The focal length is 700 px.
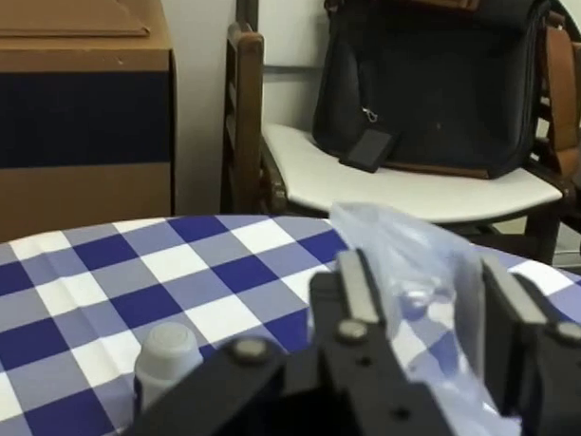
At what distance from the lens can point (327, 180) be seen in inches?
46.66

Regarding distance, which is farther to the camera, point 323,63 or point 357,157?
point 323,63

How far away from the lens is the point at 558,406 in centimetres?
11.0

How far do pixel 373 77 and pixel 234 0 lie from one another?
14.32 inches

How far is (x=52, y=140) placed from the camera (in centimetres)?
109.3

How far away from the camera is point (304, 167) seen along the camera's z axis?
1.23 metres

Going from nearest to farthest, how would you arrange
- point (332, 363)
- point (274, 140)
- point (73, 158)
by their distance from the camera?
point (332, 363), point (73, 158), point (274, 140)

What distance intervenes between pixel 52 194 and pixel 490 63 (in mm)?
765

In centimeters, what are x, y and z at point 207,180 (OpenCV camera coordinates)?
(-18.9, -8.7, 158.1)

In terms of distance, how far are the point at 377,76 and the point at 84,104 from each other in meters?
0.52

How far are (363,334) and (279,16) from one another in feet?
4.41

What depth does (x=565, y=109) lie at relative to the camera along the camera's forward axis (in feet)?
3.85

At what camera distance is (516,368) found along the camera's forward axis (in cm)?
13.7

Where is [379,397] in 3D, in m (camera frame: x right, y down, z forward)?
(0.013, 0.026, 0.102)

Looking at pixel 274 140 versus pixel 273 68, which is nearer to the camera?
pixel 274 140

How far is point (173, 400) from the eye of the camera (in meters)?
0.11

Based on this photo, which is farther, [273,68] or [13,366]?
[273,68]

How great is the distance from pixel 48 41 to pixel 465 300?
101.8cm

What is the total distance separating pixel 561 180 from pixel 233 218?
0.73 m

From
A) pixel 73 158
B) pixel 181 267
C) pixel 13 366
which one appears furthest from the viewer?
pixel 73 158

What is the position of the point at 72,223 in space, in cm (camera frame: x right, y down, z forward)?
(-36.7, 1.0, 116.9)

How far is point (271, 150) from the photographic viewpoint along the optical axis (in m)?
1.29

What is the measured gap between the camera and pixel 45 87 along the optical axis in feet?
3.45
